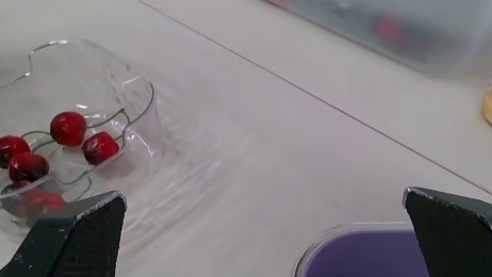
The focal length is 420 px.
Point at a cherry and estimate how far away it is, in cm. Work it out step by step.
Position in the image: (69, 125)
Opposite edges: (50, 129), (85, 129)
Apparent size = 85 − 50 = 35 px
Real size ≈ 3.0 cm
Distance from the camera = focal length × real size ÷ apparent size = 420 × 3.0 ÷ 35 = 36.0 cm
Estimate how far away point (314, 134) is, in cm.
37.4
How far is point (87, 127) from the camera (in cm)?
39.4
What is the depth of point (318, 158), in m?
0.354
